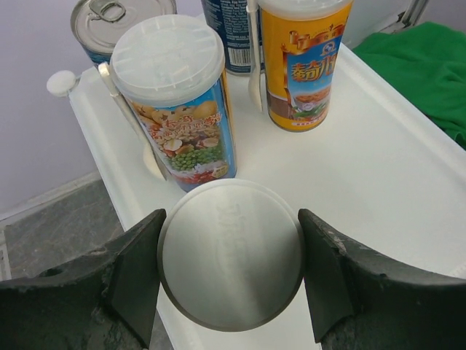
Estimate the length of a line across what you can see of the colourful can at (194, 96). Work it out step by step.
True span ~ 5.8 cm
Edge pixels: (135, 115), (226, 87)
Apparent span = sqrt((226 - 135)**2 + (115 - 87)**2) = 95 px
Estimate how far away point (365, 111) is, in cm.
29.2
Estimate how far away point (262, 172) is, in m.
0.281
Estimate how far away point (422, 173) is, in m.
0.257
